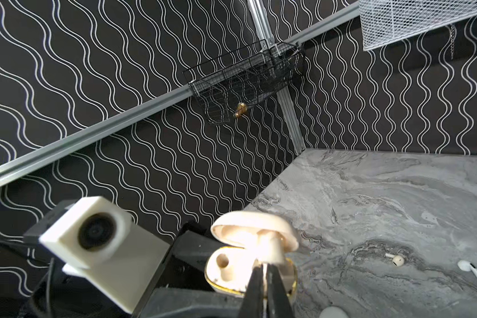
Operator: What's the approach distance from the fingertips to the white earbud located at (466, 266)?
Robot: Looks like 13.5 cm.
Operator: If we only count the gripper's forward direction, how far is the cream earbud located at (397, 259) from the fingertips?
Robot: About 16.7 cm.
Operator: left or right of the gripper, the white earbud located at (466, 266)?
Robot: From what I can see, right.
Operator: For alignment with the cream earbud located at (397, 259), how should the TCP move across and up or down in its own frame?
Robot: Move 23.7 cm right and 20.0 cm down.
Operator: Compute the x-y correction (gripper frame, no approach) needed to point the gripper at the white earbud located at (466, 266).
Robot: It's 31.6 cm right and 17.5 cm down.
